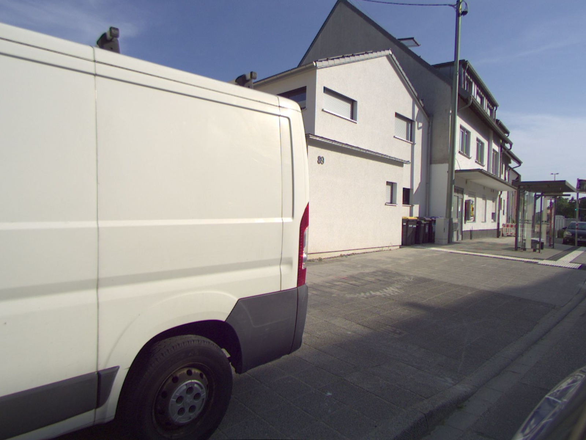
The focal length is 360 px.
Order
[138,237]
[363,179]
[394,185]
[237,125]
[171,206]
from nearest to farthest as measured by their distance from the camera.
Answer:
1. [138,237]
2. [171,206]
3. [237,125]
4. [363,179]
5. [394,185]

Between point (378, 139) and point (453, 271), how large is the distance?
243 inches

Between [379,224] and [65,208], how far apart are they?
37.9 feet

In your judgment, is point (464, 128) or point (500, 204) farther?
point (500, 204)

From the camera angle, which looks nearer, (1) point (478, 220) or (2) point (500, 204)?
(1) point (478, 220)

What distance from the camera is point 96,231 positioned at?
1663 mm

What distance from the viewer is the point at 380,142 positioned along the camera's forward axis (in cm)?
1374

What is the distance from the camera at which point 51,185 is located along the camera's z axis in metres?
1.54

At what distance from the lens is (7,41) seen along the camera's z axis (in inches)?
55.6

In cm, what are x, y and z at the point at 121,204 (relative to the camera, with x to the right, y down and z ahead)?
(-85, -7, 174)

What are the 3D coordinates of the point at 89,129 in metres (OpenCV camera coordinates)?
(-0.97, -0.42, 1.67)

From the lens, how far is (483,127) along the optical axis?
21827 millimetres

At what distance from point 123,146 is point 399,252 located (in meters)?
10.9

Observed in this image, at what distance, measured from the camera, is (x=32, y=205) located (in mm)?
1494

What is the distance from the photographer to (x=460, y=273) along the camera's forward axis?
8867 millimetres

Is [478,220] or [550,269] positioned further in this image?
[478,220]

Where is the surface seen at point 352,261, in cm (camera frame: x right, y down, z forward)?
(152, 104, 963)

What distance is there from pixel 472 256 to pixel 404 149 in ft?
18.0

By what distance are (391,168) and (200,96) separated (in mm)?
11590

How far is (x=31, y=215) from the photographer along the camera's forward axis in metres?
1.49

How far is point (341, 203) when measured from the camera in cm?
1070

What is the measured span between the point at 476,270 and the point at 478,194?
13.4m

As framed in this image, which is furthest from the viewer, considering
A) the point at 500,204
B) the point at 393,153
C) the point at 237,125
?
the point at 500,204
